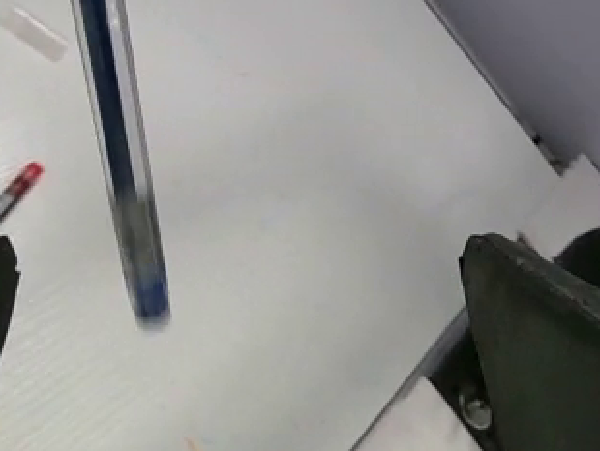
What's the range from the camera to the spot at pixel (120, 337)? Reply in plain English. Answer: The camera sees the spot at pixel (120, 337) at a depth of 16.2 in.
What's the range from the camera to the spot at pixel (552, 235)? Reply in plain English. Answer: The camera sees the spot at pixel (552, 235) at a depth of 27.9 in.
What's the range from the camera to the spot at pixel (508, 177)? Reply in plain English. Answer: The camera sees the spot at pixel (508, 177) at a depth of 28.0 in.
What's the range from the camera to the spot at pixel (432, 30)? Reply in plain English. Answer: The camera sees the spot at pixel (432, 30) at a depth of 29.5 in.
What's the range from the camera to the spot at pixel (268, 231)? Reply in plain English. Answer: The camera sees the spot at pixel (268, 231) at a depth of 19.9 in.
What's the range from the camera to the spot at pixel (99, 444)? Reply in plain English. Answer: The camera sees the spot at pixel (99, 444) at a depth of 15.0 in.
